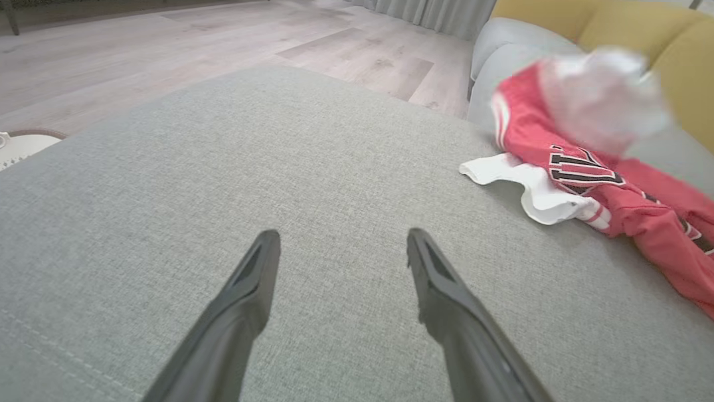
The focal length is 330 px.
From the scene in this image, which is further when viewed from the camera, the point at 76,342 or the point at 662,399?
the point at 662,399

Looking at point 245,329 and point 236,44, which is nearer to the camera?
point 245,329

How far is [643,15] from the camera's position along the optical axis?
1548mm

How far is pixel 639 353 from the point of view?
0.203 meters

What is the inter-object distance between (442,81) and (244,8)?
1485 millimetres

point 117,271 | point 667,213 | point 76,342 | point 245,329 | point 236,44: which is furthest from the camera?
point 236,44

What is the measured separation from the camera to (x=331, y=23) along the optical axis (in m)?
2.500

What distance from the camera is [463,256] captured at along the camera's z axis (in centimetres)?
23.4

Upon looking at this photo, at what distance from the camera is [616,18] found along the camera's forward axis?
184.1cm

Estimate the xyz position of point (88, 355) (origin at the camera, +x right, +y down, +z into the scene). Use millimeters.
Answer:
(-136, 79, 151)

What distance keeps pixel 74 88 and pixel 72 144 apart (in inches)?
41.26

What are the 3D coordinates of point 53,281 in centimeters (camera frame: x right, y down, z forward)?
(-17.4, 4.6, 17.0)

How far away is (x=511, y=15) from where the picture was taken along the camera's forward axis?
2.420 metres

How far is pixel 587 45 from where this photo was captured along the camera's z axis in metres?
2.048

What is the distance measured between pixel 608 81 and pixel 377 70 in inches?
63.56

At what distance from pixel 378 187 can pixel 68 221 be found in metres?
0.222

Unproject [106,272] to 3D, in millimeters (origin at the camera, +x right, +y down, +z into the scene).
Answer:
(-147, 42, 179)

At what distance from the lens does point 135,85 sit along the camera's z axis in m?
1.097

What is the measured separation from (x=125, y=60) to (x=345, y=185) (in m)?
1.421

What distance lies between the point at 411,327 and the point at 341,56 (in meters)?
1.940

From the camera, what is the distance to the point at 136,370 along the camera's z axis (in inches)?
5.92

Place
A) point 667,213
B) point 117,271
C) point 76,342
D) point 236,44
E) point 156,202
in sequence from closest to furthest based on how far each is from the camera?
1. point 76,342
2. point 117,271
3. point 156,202
4. point 667,213
5. point 236,44

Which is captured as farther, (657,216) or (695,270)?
(657,216)
